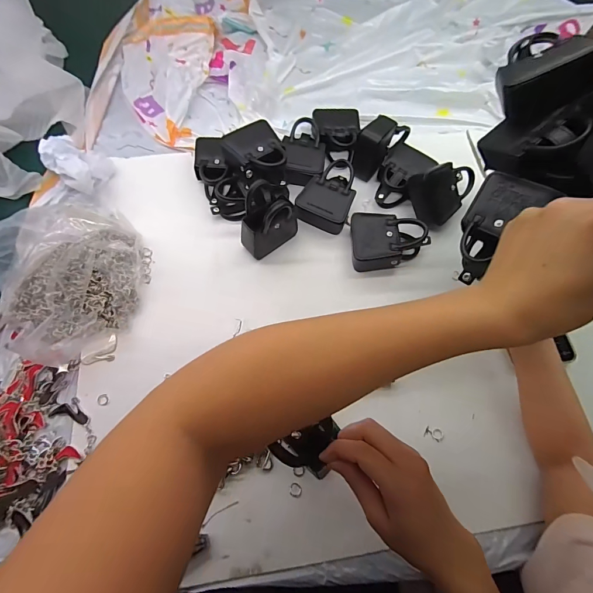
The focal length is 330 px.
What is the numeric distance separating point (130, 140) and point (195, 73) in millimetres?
163

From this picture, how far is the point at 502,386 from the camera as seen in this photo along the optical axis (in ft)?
1.30

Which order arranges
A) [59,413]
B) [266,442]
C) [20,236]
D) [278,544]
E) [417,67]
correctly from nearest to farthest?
[266,442], [278,544], [59,413], [20,236], [417,67]

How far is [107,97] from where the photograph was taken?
57.7 centimetres

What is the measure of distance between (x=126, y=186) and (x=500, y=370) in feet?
1.89

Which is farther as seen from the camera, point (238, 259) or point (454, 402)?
point (238, 259)

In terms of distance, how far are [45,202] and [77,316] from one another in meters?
0.21

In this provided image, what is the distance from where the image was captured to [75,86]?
1.825 ft

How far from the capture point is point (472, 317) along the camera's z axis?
8.12 inches

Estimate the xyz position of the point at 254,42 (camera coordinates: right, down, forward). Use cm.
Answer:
(-8.2, -49.2, 64.0)

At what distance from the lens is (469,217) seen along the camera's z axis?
34.0cm

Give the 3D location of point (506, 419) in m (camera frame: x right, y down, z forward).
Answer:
(0.244, 0.143, 0.384)

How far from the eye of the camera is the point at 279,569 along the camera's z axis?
0.33 meters

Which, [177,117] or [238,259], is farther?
[177,117]

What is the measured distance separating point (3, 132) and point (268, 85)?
416 mm

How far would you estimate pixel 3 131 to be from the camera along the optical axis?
490 mm

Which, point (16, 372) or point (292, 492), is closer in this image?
point (292, 492)

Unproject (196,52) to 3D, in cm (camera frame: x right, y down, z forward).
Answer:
(-17.5, -42.7, 57.9)

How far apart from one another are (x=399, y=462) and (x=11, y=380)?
17.42 inches

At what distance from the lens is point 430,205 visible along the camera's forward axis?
18.53 inches

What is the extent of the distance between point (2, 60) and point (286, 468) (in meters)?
0.68

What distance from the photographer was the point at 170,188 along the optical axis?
0.50 m

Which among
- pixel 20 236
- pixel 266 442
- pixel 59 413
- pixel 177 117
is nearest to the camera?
pixel 266 442
